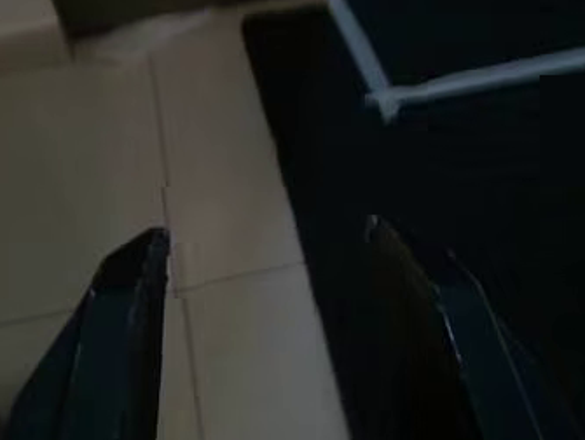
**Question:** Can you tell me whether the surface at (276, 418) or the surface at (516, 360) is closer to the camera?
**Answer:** The surface at (516, 360).

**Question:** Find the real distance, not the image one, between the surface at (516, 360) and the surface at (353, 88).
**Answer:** Approximately 107.2 centimetres.

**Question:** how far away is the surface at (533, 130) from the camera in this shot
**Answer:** Approximately 104.2 centimetres.

